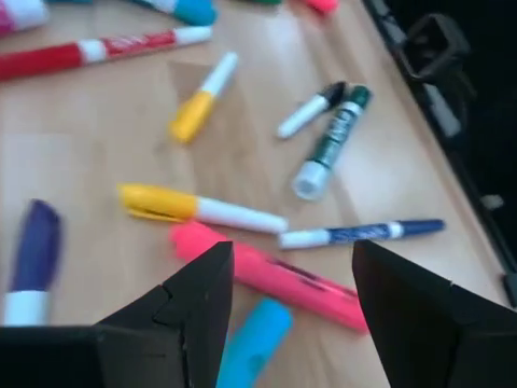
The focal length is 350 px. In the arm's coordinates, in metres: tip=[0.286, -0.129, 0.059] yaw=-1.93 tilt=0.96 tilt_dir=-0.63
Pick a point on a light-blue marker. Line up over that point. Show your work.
Light-blue marker: pixel (253, 345)
Spot straight below the gripper: (231, 313)
Offset right in the picture ≈ 0.007 m
Offset up in the picture ≈ -0.016 m
Picture right, in the arm's axes = (cos(yaw), sin(yaw)) = (cos(-1.93), sin(-1.93)) = (-0.352, -0.936)
Picture up, in the arm's axes = (-sin(yaw), cos(yaw)) = (0.936, -0.352)
Move = offset right × picture right + offset up × picture up = 0.007 × (-0.352, -0.936) + (-0.016) × (0.936, -0.352) = (-0.017, -0.001) m
Goal = tip + move = (0.286, -0.129) + (-0.017, -0.001) = (0.269, -0.130) m
Distance to move = √((-0.017)² + (-0.001)²) = 0.017 m
Lined up already (within 0.02 m)? 0.017 < 0.02, so yes
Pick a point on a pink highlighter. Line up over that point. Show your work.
Pink highlighter: pixel (284, 277)
Spot straight below the gripper: (231, 313)
Offset right in the picture ≈ 0.022 m
Offset up in the picture ≈ 0.016 m
Picture right, in the arm's axes = (cos(yaw), sin(yaw)) = (cos(-1.93), sin(-1.93)) = (-0.352, -0.936)
Picture up, in the arm's axes = (-sin(yaw), cos(yaw)) = (0.936, -0.352)
Move = offset right × picture right + offset up × picture up = 0.022 × (-0.352, -0.936) + 0.016 × (0.936, -0.352) = (0.007, -0.026) m
Goal = tip + move = (0.286, -0.129) + (0.007, -0.026) = (0.293, -0.155) m
Distance to move = √(0.007² + (-0.026)²) = 0.027 m
Lined up already (within 0.02 m)? 0.027 ≥ 0.02, so no
